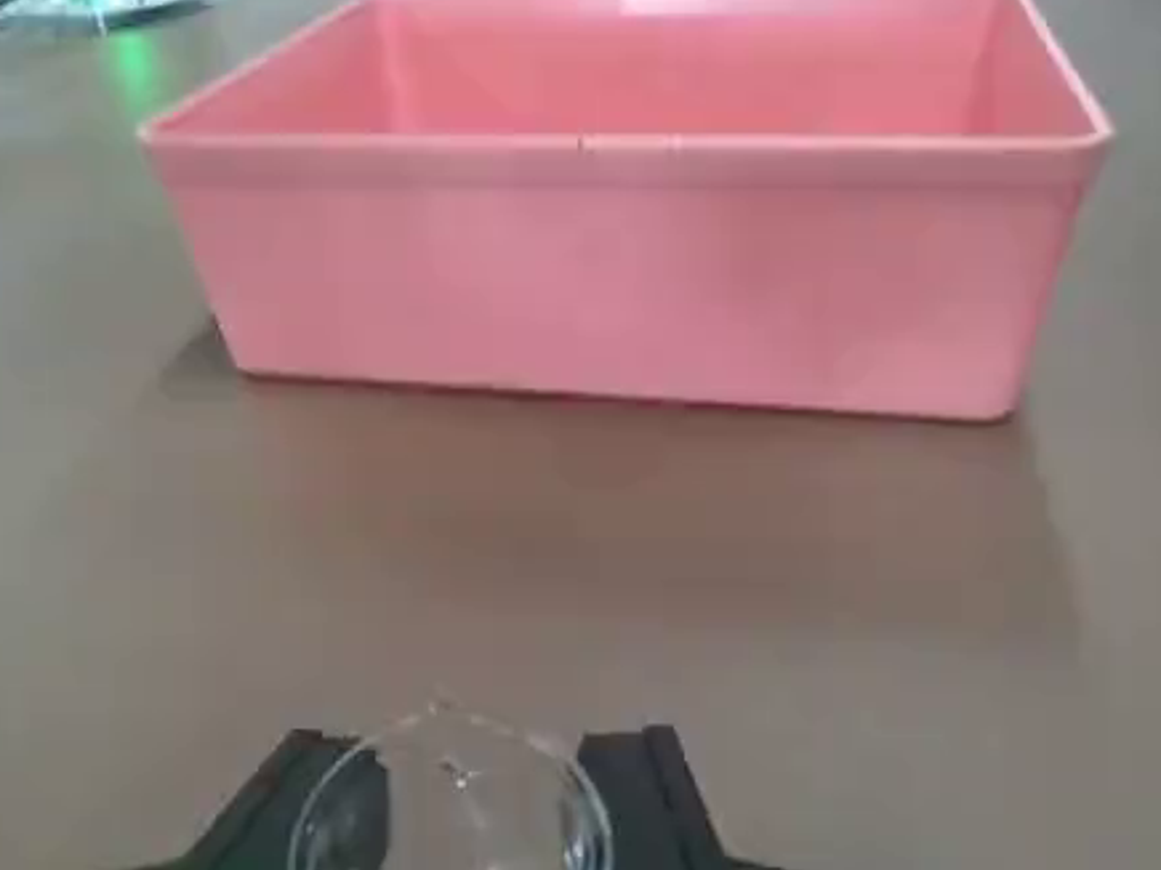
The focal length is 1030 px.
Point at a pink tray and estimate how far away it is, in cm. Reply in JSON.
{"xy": [786, 192], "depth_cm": 31.7}
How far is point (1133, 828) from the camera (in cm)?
22.8
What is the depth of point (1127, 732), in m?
0.249
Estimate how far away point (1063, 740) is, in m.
0.248
